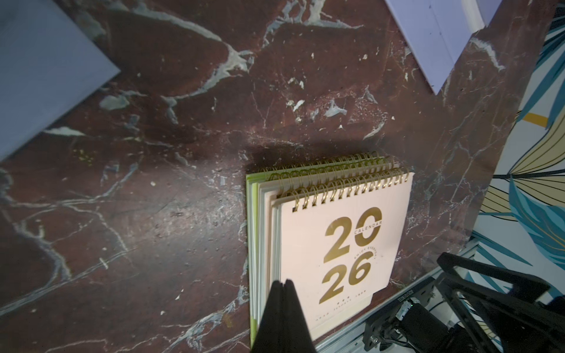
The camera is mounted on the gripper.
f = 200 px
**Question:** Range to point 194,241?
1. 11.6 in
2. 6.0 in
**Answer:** 2

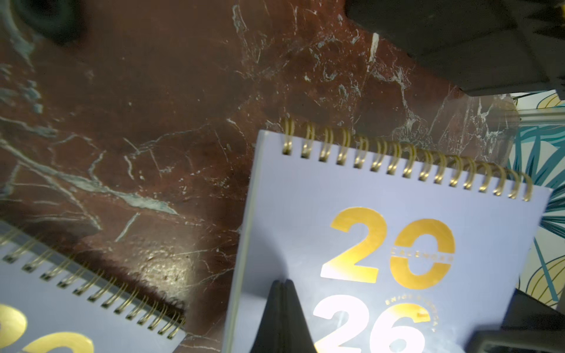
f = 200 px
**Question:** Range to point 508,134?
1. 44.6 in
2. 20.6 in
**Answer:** 2

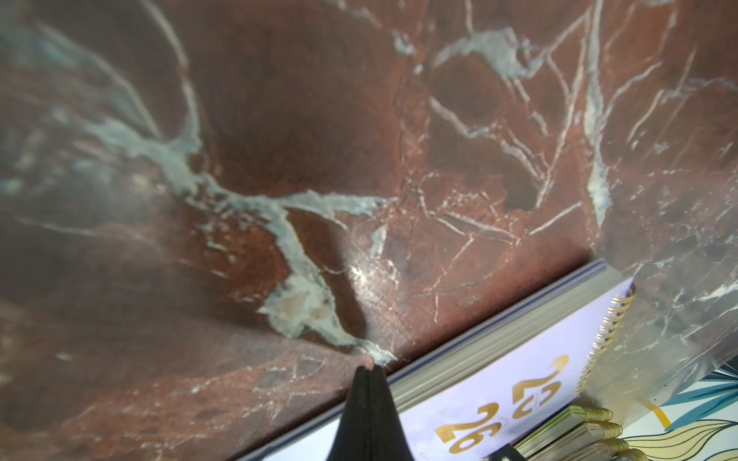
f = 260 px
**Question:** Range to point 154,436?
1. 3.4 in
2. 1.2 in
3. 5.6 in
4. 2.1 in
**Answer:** 1

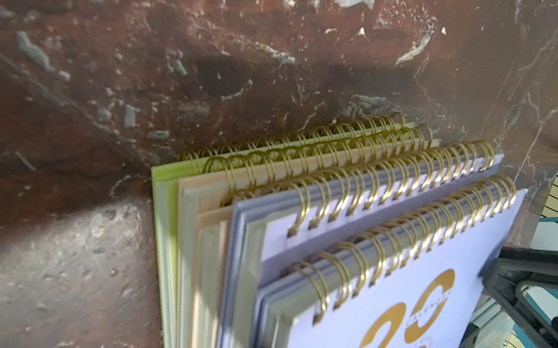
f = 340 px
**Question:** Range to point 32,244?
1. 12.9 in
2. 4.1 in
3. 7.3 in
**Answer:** 2

